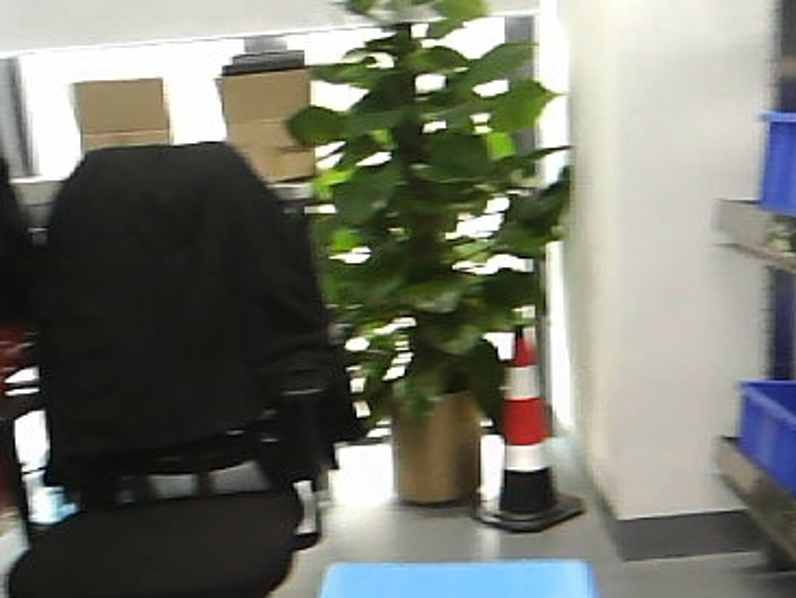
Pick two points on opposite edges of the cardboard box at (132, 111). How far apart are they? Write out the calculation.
Real size ≈ 21.8 cm
Endpoints: (77, 117), (165, 109)
Size in the image = sqrt((165 - 77)^2 + (117 - 109)^2) = 88 px
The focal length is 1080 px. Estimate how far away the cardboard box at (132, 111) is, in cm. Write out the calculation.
Distance from the camera = focal length * real size / size in the image = 1080 * 21.8 / 88 = 267.5 cm
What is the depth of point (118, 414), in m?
2.111
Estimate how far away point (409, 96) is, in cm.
278.1
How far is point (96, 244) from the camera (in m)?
2.103
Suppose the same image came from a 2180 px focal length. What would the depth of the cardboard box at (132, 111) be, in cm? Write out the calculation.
Distance from the camera = focal length * real size / size in the image = 2180 * 21.8 / 88 = 540.0 cm
